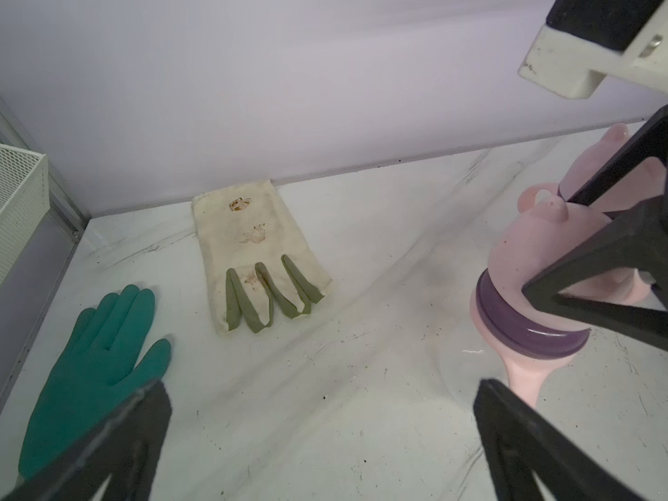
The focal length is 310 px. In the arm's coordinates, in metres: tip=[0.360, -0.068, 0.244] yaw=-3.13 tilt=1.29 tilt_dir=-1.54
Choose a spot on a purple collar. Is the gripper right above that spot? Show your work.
Purple collar: at (514, 323)
Going straight down, the gripper lands: below the image
Offset right in the image ≈ 0.112 m
Offset up in the image ≈ 0.067 m
Image right, in the arm's axes = (cos(yaw), sin(yaw)) = (cos(-3.13), sin(-3.13)) = (-1.000, -0.012)
Image up, in the arm's axes = (-sin(yaw), cos(yaw)) = (0.012, -1.000)
Move = offset right × image right + offset up × image up = 0.112 × (-1.000, -0.012) + 0.067 × (0.012, -1.000) = (-0.111, -0.068) m
Target = tip + move = (0.360, -0.068) + (-0.111, -0.068) = (0.249, -0.136) m
Length of the move = √((-0.111)² + (-0.068)²) = 0.130 m
Lined up (within 0.02 m)? 0.130 ≥ 0.02, so no
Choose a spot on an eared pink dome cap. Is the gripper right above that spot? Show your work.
Eared pink dome cap: at (527, 245)
Going straight down, the gripper lands: below the image
Offset right in the image ≈ 0.116 m
Offset up in the image ≈ 0.090 m
Image right, in the arm's axes = (cos(yaw), sin(yaw)) = (cos(-3.13), sin(-3.13)) = (-1.000, -0.012)
Image up, in the arm's axes = (-sin(yaw), cos(yaw)) = (0.012, -1.000)
Move = offset right × image right + offset up × image up = 0.116 × (-1.000, -0.012) + 0.090 × (0.012, -1.000) = (-0.115, -0.091) m
Target = tip + move = (0.360, -0.068) + (-0.115, -0.091) = (0.245, -0.159) m
Length of the move = √((-0.115)² + (-0.091)²) = 0.147 m
Lined up (within 0.02 m)? 0.147 ≥ 0.02, so no
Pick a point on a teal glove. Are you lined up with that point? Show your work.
Teal glove: at (99, 360)
Going straight down, the gripper lands: below the image
Offset right in the image ≈ -0.252 m
Offset up in the image ≈ 0.109 m
Image right, in the arm's axes = (cos(yaw), sin(yaw)) = (cos(-3.13), sin(-3.13)) = (-1.000, -0.012)
Image up, in the arm's axes = (-sin(yaw), cos(yaw)) = (0.012, -1.000)
Move = offset right × image right + offset up × image up = -0.252 × (-1.000, -0.012) + 0.109 × (0.012, -1.000) = (0.253, -0.106) m
Target = tip + move = (0.360, -0.068) + (0.253, -0.106) = (0.613, -0.174) m
Length of the move = √(0.253² + (-0.106)²) = 0.274 m
Lined up (within 0.02 m)? 0.274 ≥ 0.02, so no
